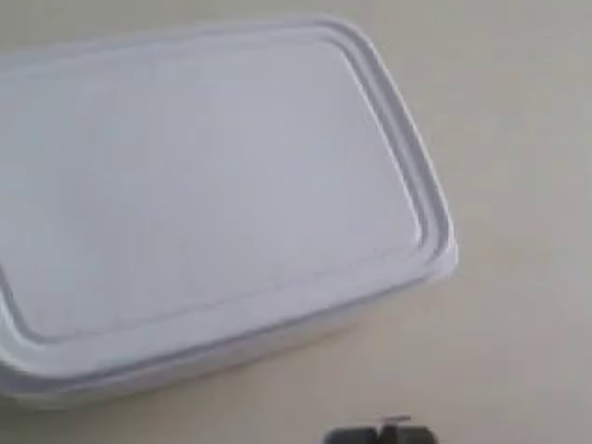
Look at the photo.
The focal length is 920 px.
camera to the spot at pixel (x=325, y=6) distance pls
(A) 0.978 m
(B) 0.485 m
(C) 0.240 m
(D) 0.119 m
(B) 0.485 m
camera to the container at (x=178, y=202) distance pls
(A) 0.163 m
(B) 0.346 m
(B) 0.346 m
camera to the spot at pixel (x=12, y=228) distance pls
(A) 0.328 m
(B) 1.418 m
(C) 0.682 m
(A) 0.328 m
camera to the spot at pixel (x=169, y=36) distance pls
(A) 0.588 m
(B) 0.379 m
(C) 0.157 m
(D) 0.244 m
(B) 0.379 m
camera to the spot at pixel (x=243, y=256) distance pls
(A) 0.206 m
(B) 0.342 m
(B) 0.342 m
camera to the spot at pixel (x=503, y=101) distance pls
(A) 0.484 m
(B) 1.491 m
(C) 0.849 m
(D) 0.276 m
(A) 0.484 m
